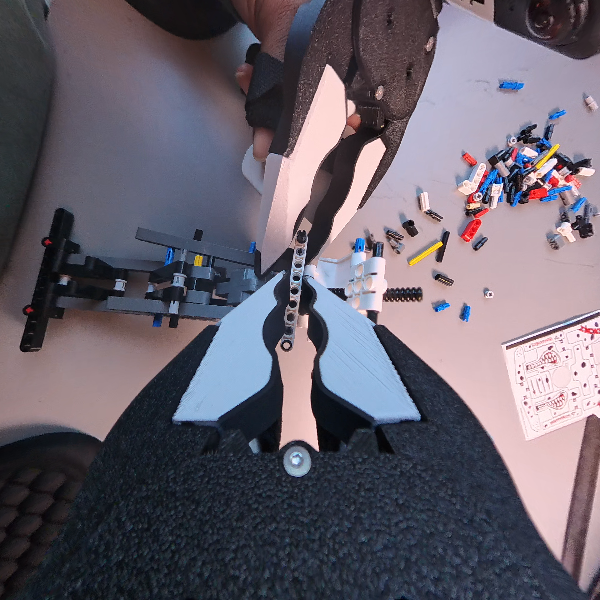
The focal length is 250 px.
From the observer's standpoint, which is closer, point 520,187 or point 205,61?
point 205,61

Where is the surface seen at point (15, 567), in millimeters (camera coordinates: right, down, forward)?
(-192, 180, 170)

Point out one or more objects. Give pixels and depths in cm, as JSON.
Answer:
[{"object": "thin grey holed plastic beam", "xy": [294, 292], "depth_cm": 13.2}]

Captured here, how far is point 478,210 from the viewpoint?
0.249 meters

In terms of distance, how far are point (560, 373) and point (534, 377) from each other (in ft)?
0.105

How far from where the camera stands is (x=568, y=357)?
0.886ft

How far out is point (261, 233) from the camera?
0.141 meters

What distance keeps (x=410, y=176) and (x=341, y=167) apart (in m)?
0.123

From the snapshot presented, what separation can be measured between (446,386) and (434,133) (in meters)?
0.270

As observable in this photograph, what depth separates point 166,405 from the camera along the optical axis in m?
0.067

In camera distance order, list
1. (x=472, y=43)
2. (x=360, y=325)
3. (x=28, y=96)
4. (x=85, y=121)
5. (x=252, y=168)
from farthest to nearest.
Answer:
(x=472, y=43) > (x=85, y=121) > (x=28, y=96) > (x=252, y=168) > (x=360, y=325)

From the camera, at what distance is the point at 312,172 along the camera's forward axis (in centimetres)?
12.9

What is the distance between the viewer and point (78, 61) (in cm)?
19.3

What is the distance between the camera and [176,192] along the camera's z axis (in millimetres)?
206

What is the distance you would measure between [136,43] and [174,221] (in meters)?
0.141

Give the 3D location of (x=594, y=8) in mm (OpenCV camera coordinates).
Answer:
(94, -93, 80)

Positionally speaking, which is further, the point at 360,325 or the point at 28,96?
the point at 28,96

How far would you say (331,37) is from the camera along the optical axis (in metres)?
0.103
